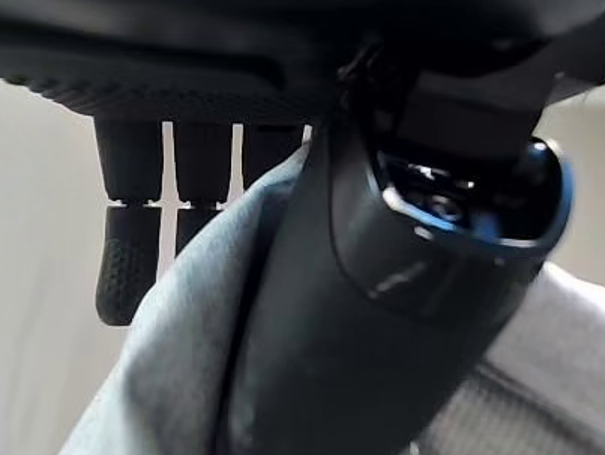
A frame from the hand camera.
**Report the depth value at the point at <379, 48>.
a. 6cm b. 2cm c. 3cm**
a. 6cm

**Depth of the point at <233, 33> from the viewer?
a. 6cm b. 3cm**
a. 6cm

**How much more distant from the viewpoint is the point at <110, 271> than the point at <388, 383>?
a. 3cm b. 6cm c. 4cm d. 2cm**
b. 6cm

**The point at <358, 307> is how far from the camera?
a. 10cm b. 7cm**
b. 7cm

